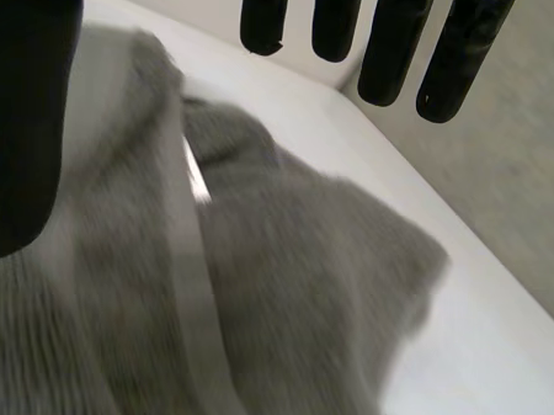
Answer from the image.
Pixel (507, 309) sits 0.556 metres from the camera.
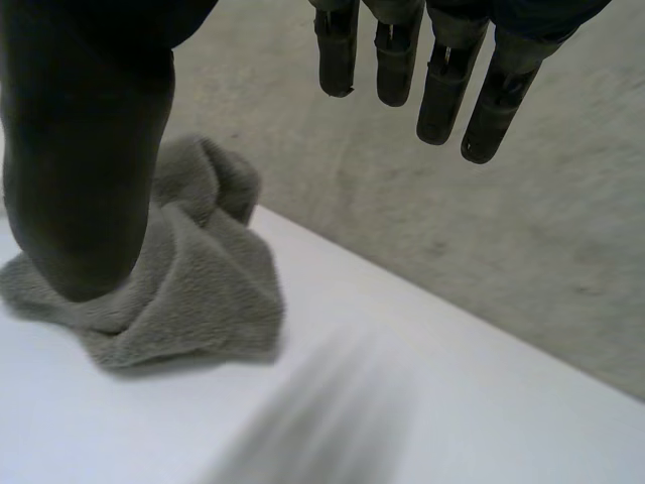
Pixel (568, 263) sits 0.551 metres from the camera.
